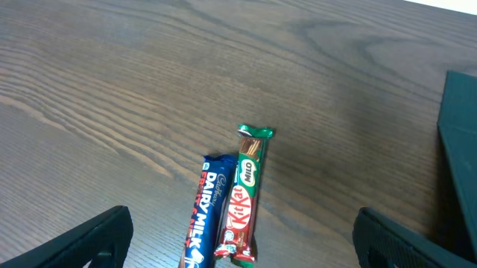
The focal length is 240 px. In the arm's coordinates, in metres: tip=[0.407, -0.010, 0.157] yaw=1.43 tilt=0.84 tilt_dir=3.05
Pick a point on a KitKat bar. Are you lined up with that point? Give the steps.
KitKat bar: pixel (234, 246)
Spot straight below the gripper: (247, 227)
Error right in the picture ≈ -0.012 m
Error up in the picture ≈ -0.018 m
Picture right, in the arm's axes = (cos(yaw), sin(yaw)) = (cos(1.43), sin(1.43)) = (0.140, 0.990)
Picture up, in the arm's axes = (-sin(yaw), cos(yaw)) = (-0.990, 0.140)
Move = error right · picture right + error up · picture up = -0.012 · (0.140, 0.990) + (-0.018) · (-0.990, 0.140) = (0.016, -0.014) m
New position = tip + move = (0.407, -0.010) + (0.016, -0.014) = (0.423, -0.024) m
Length of the move = √(0.016² + (-0.014)²) = 0.021 m
Lined up (within 0.02 m)? 0.021 ≥ 0.02, so no
